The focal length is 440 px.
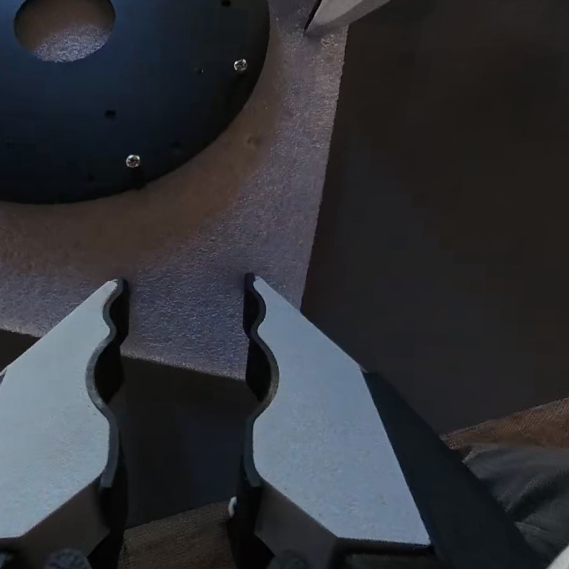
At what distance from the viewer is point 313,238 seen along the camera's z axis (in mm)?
163

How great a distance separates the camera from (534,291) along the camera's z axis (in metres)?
0.173

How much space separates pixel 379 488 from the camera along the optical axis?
7.2 cm

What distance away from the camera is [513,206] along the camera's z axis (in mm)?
183

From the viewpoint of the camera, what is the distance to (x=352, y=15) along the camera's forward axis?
0.183 metres

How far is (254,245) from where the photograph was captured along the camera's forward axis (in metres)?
0.157

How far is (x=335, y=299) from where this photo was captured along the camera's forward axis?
0.521 feet

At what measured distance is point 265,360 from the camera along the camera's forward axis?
0.328ft

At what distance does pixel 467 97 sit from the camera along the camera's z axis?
0.647 ft
